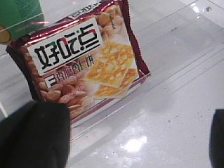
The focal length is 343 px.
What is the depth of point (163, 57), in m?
0.506
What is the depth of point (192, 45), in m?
0.525
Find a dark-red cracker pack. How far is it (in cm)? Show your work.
Position in the image: (82, 61)
Endpoints: (29, 86), (136, 38)
Size in pixels = √((136 - 29)² + (86 - 38)²) = 117 px
Real size ≈ 13.8 cm
Depth = focal length × real size / size in pixels = 343 × 13.8 / 117 = 40.5 cm
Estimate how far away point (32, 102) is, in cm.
11.1
